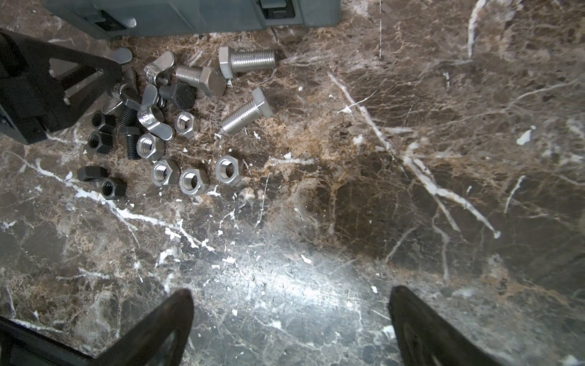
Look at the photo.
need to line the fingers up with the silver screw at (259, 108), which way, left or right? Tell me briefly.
left
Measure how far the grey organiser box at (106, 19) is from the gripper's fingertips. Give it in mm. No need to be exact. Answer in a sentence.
The grey organiser box at (106, 19) is 297 millimetres away.
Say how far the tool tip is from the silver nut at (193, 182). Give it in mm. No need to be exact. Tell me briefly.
My estimate: 160 millimetres.
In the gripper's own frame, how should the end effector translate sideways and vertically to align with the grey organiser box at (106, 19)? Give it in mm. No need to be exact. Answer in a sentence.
To center the grey organiser box at (106, 19) on the tool axis, the gripper moves 188 millimetres to the left and 131 millimetres up.
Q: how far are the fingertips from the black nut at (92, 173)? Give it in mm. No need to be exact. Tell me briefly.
255 millimetres, roughly.
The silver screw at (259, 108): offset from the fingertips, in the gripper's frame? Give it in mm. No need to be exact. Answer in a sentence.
In the end effector's frame, the offset from the fingertips to the silver screw at (259, 108) is 28 millimetres to the left, 62 millimetres up and 117 millimetres forward.
